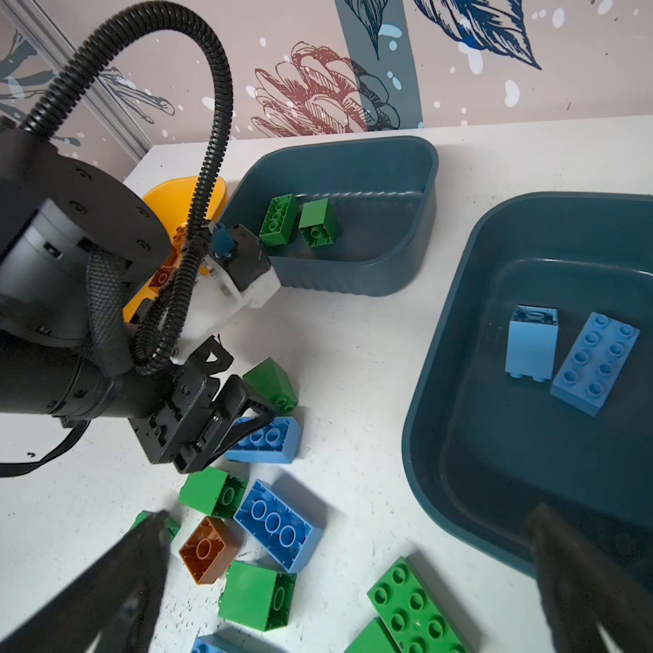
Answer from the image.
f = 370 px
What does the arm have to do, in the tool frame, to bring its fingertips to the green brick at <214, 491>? 11.0 centimetres to the left, 16.3 centimetres down, 14.7 centimetres forward
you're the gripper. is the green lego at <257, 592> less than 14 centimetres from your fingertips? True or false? False
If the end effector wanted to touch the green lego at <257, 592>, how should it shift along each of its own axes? 6.3 centimetres to the left, 18.0 centimetres down, 8.3 centimetres forward
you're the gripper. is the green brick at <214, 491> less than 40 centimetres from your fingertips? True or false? True
